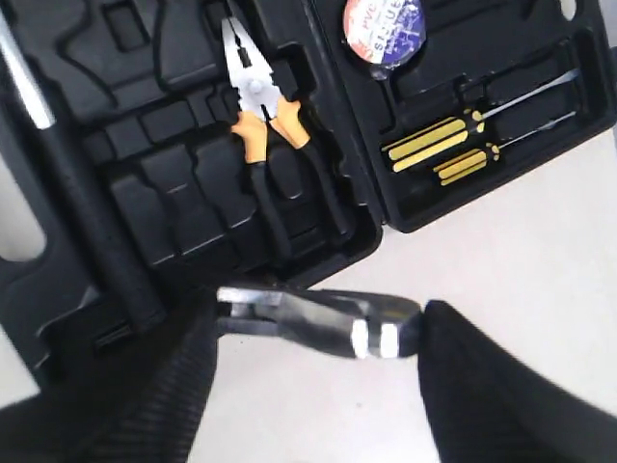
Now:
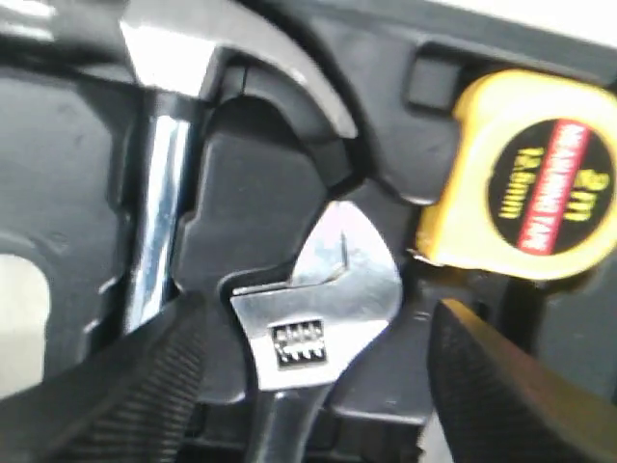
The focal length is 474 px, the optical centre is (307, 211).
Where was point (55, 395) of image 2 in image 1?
on the gripper
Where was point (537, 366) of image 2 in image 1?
on the gripper
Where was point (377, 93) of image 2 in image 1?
out of view
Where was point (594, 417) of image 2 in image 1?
on the gripper
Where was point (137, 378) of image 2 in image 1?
on the gripper
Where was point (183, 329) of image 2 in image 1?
on the gripper
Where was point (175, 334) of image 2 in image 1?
on the gripper
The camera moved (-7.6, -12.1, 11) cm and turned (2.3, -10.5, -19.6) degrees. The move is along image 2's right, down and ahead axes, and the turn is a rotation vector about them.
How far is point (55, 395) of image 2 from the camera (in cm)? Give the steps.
Match in image 1: it moves with the camera, so can't triangulate
Depth by eye ~ 6.9 cm
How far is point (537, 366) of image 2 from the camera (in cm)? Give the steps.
Match in image 1: it moves with the camera, so can't triangulate
Depth by eye ~ 8.7 cm
